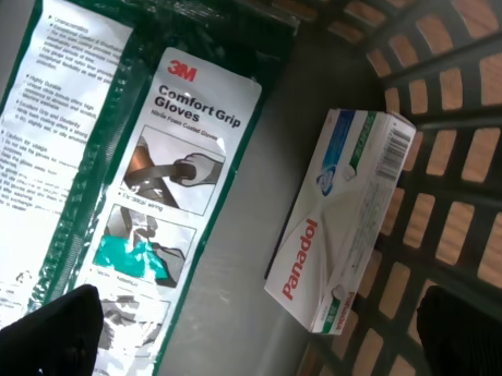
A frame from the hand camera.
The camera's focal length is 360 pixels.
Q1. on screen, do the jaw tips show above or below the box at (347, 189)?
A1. Below.

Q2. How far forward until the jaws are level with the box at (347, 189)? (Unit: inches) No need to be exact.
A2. 4

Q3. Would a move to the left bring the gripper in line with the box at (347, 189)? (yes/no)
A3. No.

